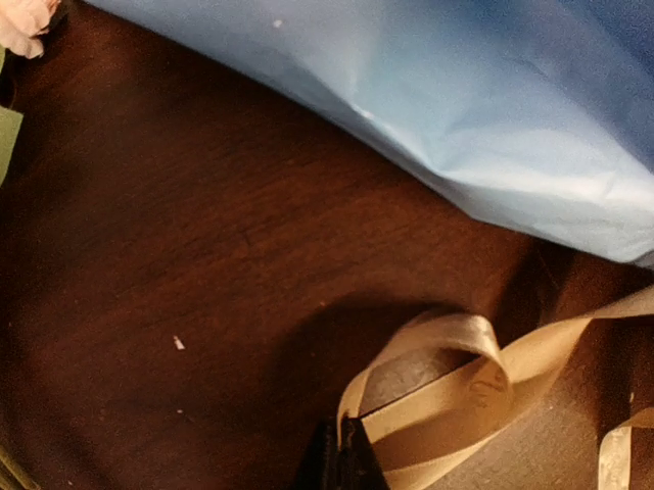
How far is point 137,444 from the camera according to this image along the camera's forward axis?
87 millimetres

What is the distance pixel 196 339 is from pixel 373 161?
0.079 metres

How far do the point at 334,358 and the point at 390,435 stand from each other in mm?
31

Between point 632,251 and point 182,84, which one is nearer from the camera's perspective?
point 632,251

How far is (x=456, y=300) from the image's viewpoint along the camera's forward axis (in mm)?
107

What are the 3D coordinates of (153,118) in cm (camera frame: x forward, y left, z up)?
(10.1, 6.3, 4.7)

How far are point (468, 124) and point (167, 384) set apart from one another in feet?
0.346

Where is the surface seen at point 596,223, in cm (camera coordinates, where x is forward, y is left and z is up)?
(6.5, -6.1, 0.8)

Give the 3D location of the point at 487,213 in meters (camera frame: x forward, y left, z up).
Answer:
(0.077, -0.037, 0.010)

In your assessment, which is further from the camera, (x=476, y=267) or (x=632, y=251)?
(x=476, y=267)

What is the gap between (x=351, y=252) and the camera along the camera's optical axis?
0.104m

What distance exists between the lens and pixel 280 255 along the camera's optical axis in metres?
0.101

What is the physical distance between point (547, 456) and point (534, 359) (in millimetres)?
47

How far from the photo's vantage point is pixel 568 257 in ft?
0.382

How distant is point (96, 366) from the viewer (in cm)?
8.8

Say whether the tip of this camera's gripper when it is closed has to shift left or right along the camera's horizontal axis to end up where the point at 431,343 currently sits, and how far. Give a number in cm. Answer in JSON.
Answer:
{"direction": "right", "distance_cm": 2.8}

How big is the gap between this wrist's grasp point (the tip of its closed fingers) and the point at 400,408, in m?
0.021

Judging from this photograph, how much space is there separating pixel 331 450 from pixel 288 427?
2.4 centimetres

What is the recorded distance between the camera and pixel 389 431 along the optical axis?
97 mm

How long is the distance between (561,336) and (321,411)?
92mm

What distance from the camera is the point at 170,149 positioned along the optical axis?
0.101m

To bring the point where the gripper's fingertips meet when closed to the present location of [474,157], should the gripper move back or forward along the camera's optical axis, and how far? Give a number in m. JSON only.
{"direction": "back", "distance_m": 0.033}

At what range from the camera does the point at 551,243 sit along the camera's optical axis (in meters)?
0.116

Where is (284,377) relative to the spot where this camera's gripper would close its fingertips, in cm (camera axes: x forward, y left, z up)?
(0.4, 1.6, 1.7)

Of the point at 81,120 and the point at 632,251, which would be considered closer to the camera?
the point at 632,251
